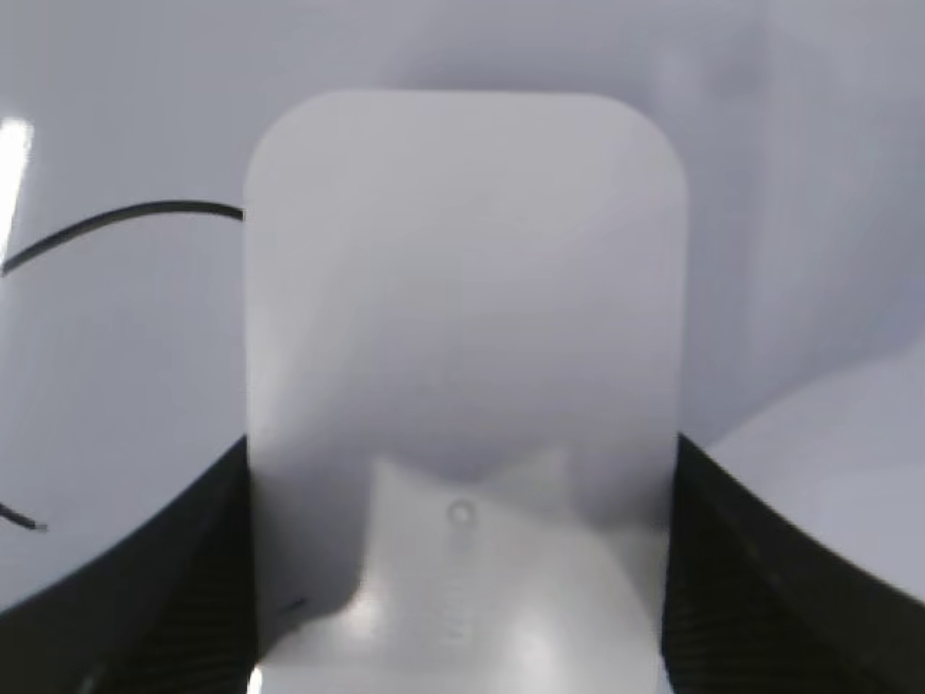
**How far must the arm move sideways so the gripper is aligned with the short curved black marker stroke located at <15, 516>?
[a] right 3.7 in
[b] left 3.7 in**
b

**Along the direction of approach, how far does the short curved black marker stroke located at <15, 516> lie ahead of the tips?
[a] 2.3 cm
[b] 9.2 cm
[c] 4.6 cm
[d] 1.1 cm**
a

